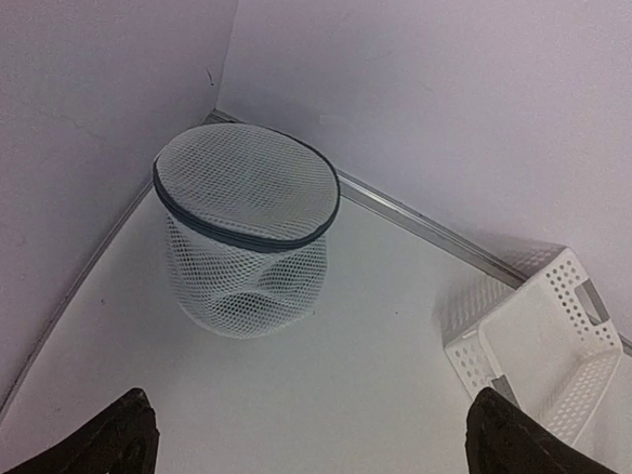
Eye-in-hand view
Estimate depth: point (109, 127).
28.2 cm.
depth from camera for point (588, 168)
39.2 cm.
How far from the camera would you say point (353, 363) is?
38.7 cm.
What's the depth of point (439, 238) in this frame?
53.3 cm.
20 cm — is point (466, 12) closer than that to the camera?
No.
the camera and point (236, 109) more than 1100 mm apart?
No.
